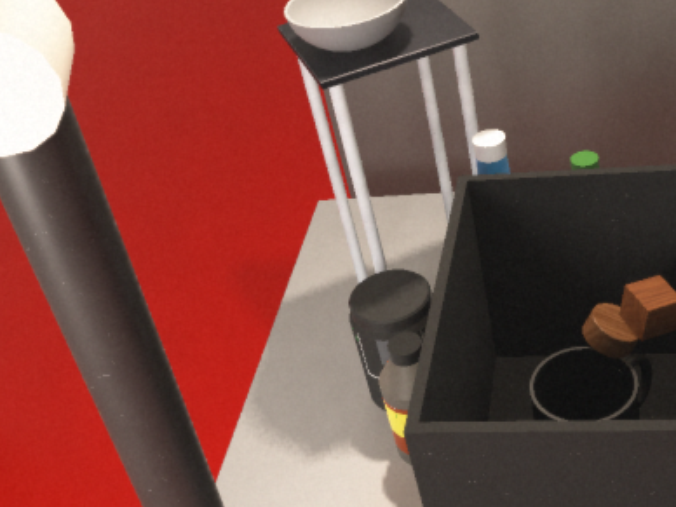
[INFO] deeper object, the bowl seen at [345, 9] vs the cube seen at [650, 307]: bowl
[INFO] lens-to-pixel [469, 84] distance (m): 0.883
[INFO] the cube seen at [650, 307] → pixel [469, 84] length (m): 0.271
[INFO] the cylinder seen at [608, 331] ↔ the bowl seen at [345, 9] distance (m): 0.388
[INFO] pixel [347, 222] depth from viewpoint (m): 1.063
